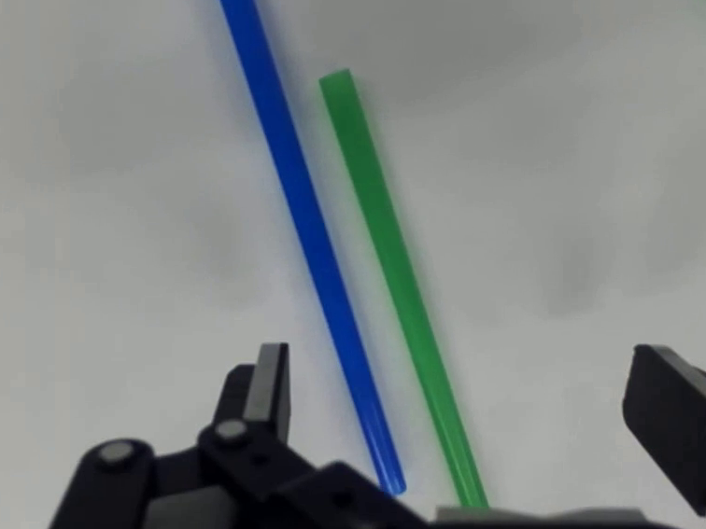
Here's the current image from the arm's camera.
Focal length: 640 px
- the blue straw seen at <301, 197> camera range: 17 centimetres
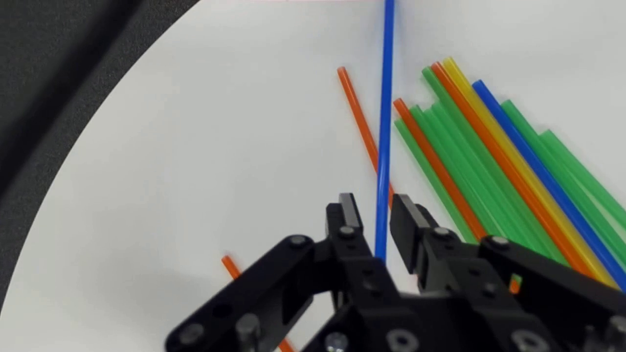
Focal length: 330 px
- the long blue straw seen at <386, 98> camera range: 29 centimetres
